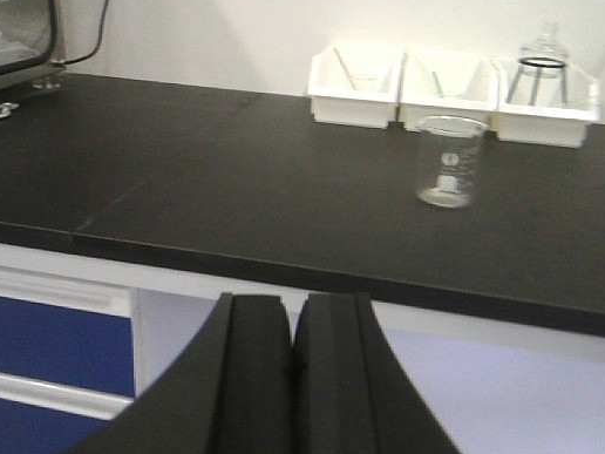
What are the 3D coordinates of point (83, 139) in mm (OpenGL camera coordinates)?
(-332, 134, -872)

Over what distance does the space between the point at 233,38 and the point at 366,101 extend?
0.363 meters

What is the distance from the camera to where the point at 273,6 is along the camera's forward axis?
115.6 cm

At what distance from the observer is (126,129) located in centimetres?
91.9

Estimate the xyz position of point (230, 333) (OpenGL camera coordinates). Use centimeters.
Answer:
(-1.3, -1.9, -10.7)

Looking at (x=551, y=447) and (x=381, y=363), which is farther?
(x=551, y=447)

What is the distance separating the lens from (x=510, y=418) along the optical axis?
100.1cm

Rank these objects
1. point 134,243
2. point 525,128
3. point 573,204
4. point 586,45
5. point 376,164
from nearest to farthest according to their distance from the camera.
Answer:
point 134,243
point 573,204
point 376,164
point 525,128
point 586,45

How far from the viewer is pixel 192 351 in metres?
0.098

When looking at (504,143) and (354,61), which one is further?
(354,61)

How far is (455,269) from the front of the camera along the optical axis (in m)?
0.559

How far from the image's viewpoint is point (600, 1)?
42.35 inches

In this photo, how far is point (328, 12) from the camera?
1.147m

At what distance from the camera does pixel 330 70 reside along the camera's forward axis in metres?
1.093

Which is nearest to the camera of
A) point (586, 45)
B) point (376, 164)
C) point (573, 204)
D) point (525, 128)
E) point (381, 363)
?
point (381, 363)

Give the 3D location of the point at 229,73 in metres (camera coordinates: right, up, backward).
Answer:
(-0.157, 0.331, -1.224)

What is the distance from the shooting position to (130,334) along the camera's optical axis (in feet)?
2.118

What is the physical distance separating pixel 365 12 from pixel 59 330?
82.7 centimetres

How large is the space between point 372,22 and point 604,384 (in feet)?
2.499

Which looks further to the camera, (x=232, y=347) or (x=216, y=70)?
(x=216, y=70)

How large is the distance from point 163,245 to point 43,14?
0.723m

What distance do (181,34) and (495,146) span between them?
0.690 m

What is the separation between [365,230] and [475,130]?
0.186m
